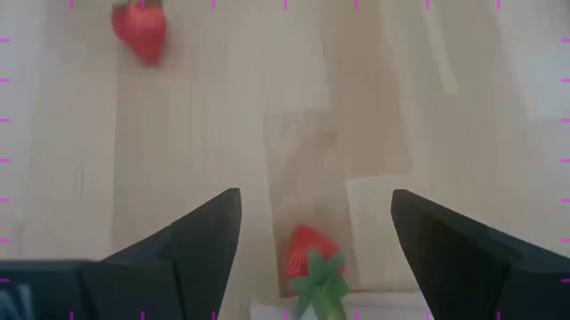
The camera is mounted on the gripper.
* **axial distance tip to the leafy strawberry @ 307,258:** 33 mm.
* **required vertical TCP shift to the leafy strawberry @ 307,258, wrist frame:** Down by 52 mm.
